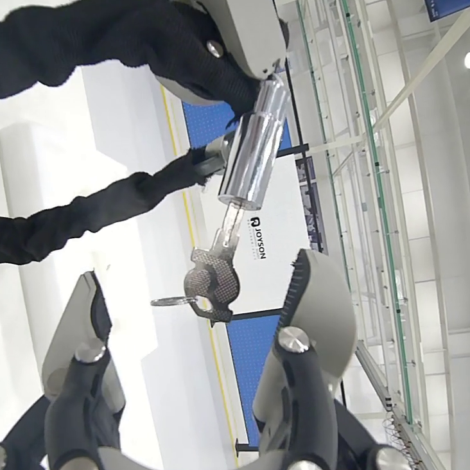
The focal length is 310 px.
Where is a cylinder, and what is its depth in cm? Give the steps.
Pixel: (257, 136)
Edges: (238, 204), (275, 74)
Size in the image = sqrt((275 - 238)^2 + (204 - 74)^2) = 135 px
Physical size ≈ 5.7 cm
Distance = focal length * physical size / size in the image = 310 * 5.7 / 135 = 13.1 cm
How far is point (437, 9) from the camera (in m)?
2.215
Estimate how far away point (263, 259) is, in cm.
328.3
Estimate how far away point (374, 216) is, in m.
4.188
